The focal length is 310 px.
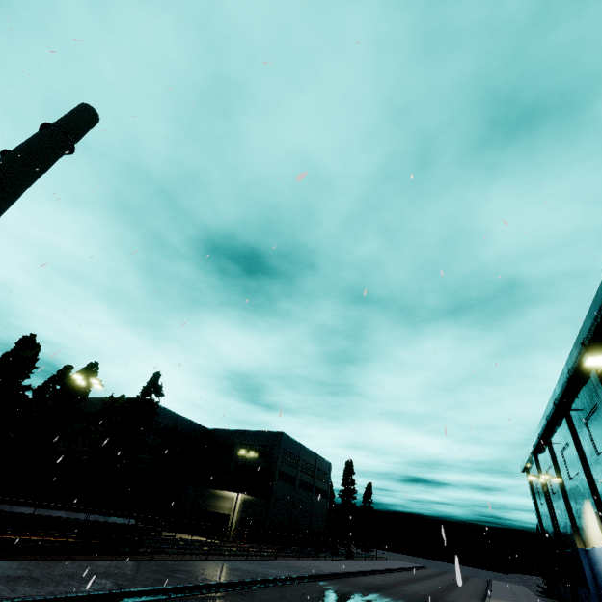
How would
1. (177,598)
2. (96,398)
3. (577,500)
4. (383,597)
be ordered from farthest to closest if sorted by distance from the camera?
(96,398)
(577,500)
(383,597)
(177,598)

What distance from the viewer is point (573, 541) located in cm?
3186

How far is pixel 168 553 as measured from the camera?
2084cm

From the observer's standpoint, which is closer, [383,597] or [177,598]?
[177,598]

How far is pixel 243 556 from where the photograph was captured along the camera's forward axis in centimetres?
2695

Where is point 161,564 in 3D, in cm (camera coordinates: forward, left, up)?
(1730, 788, -1493)

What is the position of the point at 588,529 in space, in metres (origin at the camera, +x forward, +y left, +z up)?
(27.22, -25.23, -20.20)

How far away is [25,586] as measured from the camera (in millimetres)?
10031

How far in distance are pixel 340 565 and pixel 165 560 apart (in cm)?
2349

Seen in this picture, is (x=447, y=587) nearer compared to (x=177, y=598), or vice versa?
(x=177, y=598)

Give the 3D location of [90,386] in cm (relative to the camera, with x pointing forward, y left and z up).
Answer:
(3731, 2564, -1051)

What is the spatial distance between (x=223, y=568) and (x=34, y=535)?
1136 centimetres

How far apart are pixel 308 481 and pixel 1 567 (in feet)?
178

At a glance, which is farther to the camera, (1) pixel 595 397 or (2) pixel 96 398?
(2) pixel 96 398

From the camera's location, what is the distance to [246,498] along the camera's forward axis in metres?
41.6

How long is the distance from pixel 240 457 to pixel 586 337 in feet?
165

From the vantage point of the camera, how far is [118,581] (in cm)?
1251

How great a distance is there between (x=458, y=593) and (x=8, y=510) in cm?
3920

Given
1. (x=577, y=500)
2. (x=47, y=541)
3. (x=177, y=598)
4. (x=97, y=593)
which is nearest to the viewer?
(x=97, y=593)

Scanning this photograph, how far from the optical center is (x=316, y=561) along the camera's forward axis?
33676 millimetres

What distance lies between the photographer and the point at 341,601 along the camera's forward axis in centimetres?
1775

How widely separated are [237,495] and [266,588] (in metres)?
23.9

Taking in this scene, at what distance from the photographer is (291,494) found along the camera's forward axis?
2059 inches
